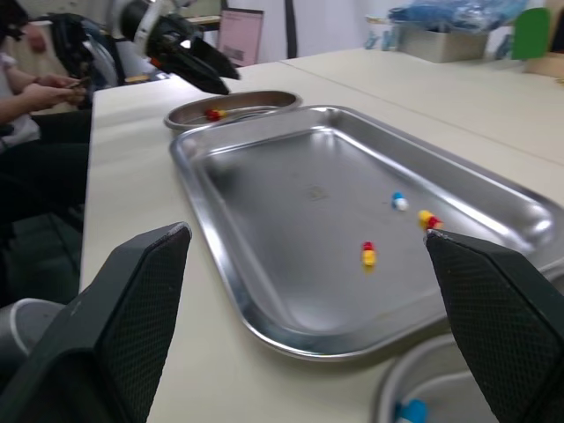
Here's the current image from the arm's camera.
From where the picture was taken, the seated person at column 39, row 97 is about 99.8 cm away.
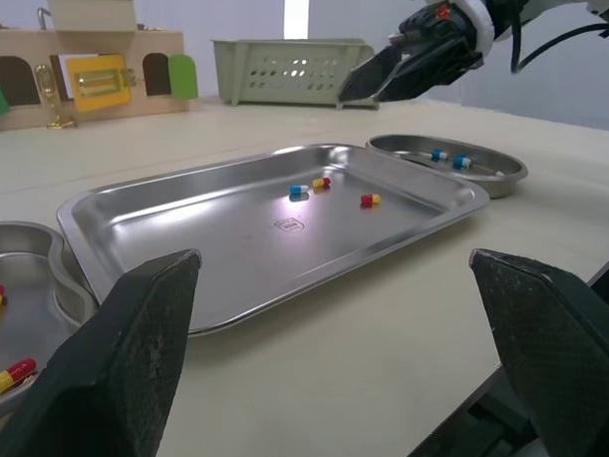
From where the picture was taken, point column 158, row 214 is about 32.4 cm away.
